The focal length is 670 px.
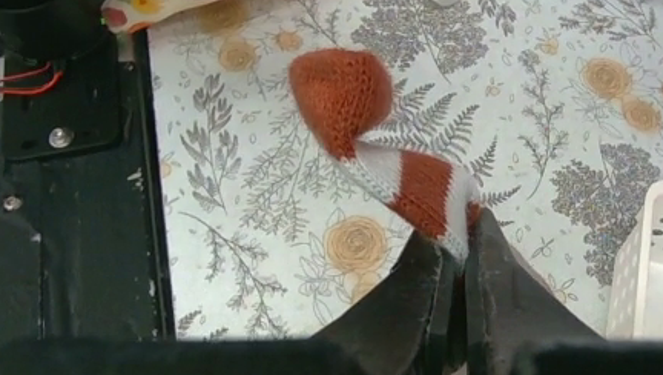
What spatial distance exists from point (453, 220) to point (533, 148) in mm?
373

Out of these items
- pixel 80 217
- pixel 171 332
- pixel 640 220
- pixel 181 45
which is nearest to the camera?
pixel 640 220

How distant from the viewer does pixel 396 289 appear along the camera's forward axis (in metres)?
0.10

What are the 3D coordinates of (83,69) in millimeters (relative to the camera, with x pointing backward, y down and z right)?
(-497, -83, -168)

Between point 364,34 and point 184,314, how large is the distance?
0.788 feet

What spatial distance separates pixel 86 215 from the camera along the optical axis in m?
0.46

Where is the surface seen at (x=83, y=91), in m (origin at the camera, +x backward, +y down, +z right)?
(-0.489, -0.067, -0.165)

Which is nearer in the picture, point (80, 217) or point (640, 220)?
point (640, 220)

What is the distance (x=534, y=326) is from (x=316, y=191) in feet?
1.25

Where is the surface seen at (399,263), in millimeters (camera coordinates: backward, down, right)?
(-109, 12, 11)

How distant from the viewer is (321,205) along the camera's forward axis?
451 mm

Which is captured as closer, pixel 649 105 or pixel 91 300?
pixel 91 300

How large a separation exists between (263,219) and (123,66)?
161 mm

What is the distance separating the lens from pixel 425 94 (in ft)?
1.60

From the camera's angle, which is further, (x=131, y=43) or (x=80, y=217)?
(x=131, y=43)

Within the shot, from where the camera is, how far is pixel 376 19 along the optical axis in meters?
0.52

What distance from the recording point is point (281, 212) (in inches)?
17.72

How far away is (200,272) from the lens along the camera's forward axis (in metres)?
0.43

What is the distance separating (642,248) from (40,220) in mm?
362

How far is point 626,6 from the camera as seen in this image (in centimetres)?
52.3

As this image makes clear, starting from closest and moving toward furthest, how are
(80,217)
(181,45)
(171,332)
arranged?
1. (171,332)
2. (80,217)
3. (181,45)

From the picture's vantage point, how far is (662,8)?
1.708ft

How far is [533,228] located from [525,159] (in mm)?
54
